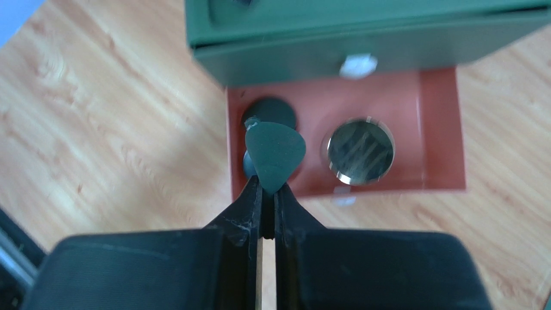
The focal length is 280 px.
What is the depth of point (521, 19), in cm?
13.8
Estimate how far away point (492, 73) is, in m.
0.341
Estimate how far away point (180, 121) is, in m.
0.358
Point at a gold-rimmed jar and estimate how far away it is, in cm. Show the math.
Position in the image: (360, 150)
Edge pixels: (328, 159), (392, 144)
Span in pixels = √((392 − 328)² + (159 − 144)²) = 66 px
Real span ≈ 5.4 cm
Distance from the camera = focal length × real span / span in pixels = 280 × 5.4 / 66 = 22.9 cm
